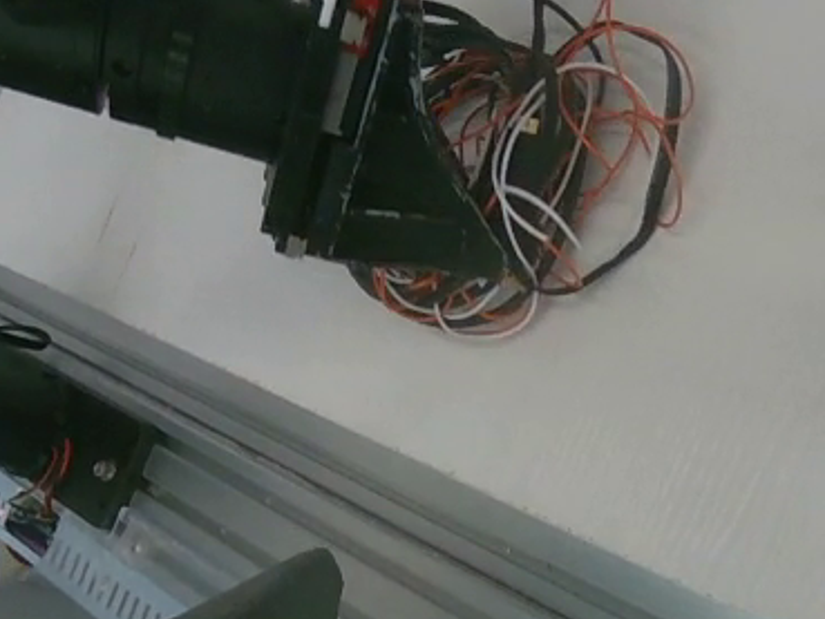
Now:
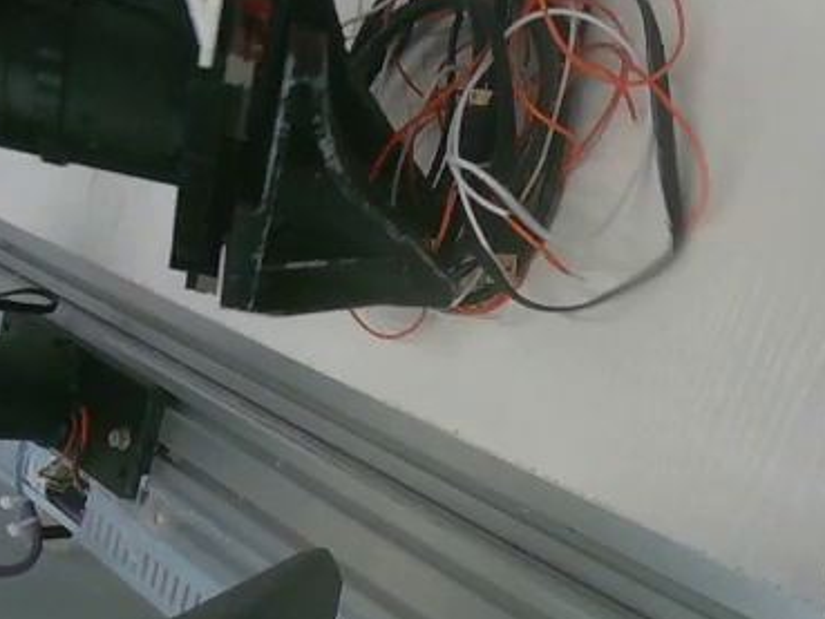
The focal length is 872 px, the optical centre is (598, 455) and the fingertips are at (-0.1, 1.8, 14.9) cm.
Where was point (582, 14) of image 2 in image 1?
[609, 69]
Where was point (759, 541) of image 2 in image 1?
[728, 571]
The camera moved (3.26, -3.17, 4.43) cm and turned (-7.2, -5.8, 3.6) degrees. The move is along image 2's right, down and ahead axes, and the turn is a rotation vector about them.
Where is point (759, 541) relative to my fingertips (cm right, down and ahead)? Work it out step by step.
Same point in image 1: (728, 571)
Lens distortion: small
Corrected for the turn = (728, 571) rotated by (7.2, 5.8, -3.6) degrees = (822, 451)
Disparity in y = 451 − 541 = -90 px
Pixels from centre = 451 − 455 = -4 px
Depth = (focal length × move down − pixels from centre × move ahead) ÷ disparity = (872 × (-3.17) − (-4) × 4.43) ÷ (-90) = (-2764.24 − (-17.72)) ÷ (-90) = -2746.52 ÷ (-90) = 30.5 cm
Right of the camera = (x − centre x) × depth ÷ focal length = (759 − 598) × 30.5 ÷ 872 = 5.6 cm
Down from the camera = (y − centre y) × depth ÷ focal length = (541 − 455) × 30.5 ÷ 872 = 3.0 cm
Offset = (right, down, depth) − fingertips = (5.6, 3.0, 30.5) − (-0.1, 1.8, 14.9) = (5.7, 1.2, 15.6) cm
Between the fingers? no
